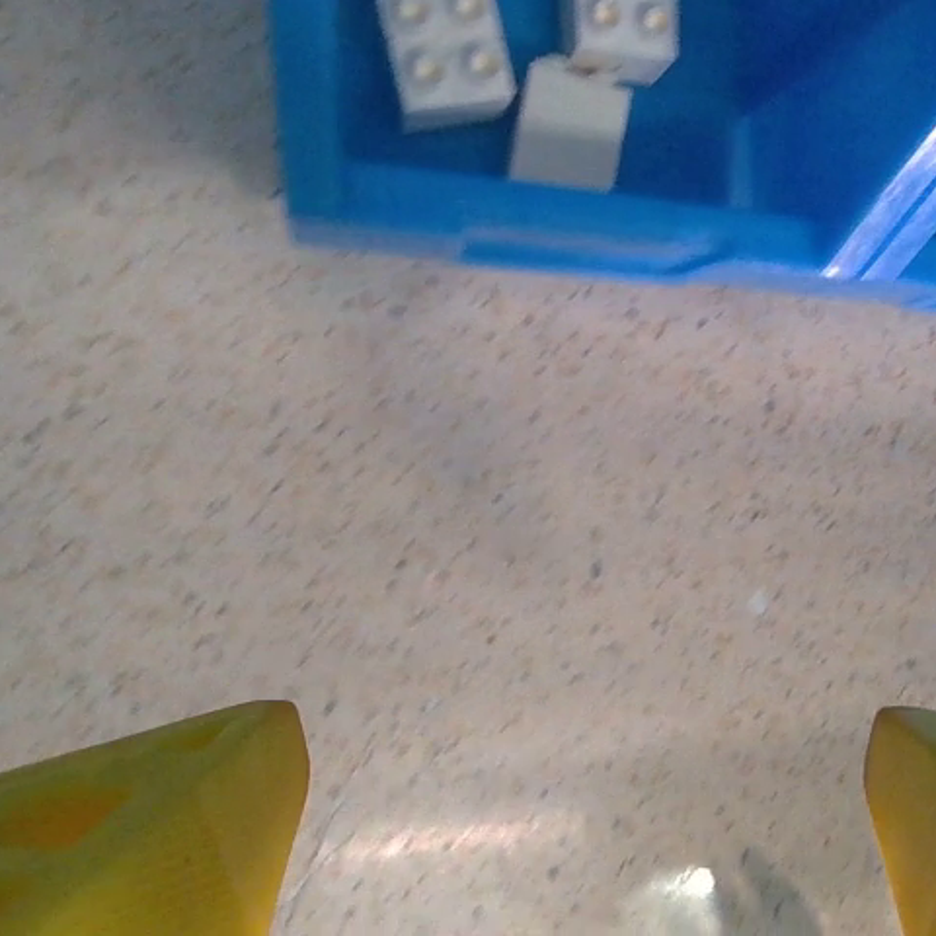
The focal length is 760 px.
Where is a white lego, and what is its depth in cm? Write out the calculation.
Position in the image: (453, 59)
Edges: (393, 69), (505, 43)
Apparent span = sqrt((505 - 393)^2 + (69 - 43)^2) = 115 px
Physical span ≈ 3.3 cm
Distance = focal length * physical span / apparent span = 760 * 3.3 / 115 = 21.8 cm
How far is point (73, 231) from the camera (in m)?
0.208
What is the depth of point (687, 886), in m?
0.272
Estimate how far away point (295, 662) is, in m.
0.231
